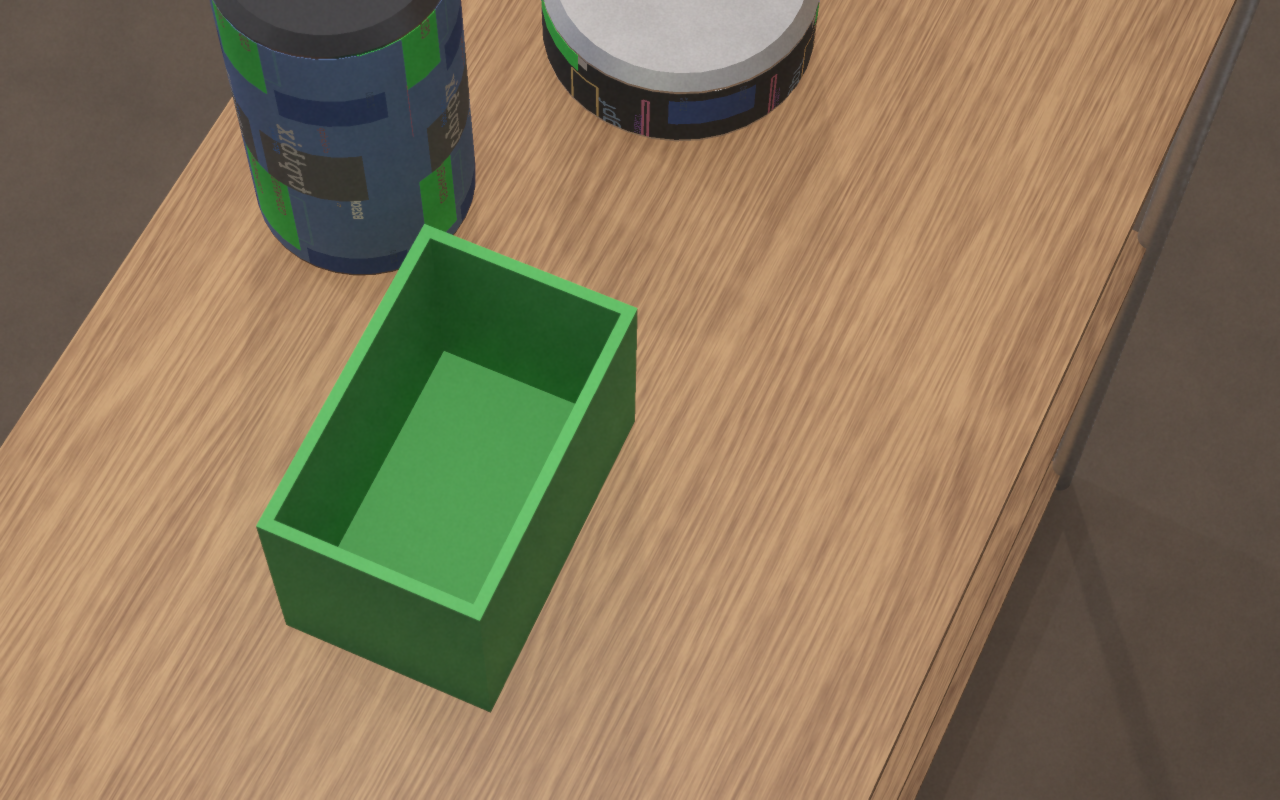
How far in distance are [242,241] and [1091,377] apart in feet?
1.570

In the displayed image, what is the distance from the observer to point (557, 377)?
725mm

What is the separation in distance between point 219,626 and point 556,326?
0.126 m

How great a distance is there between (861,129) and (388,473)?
18.3 cm

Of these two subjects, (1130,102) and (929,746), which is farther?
(929,746)

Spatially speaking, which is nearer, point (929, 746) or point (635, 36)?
point (635, 36)

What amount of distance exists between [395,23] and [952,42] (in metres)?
0.216

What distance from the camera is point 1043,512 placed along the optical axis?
3.930 feet

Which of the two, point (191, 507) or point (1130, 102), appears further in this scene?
point (1130, 102)

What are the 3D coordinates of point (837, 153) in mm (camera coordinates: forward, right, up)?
(778, 60, 75)

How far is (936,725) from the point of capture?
1.150m

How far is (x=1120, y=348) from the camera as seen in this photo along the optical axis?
109.0 centimetres

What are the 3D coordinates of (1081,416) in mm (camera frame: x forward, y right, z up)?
(1150, 199, -7)

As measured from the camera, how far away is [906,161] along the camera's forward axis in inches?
30.59

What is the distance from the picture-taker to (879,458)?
73.2cm

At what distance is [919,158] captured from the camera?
77.7 cm

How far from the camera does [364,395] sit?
68.2cm
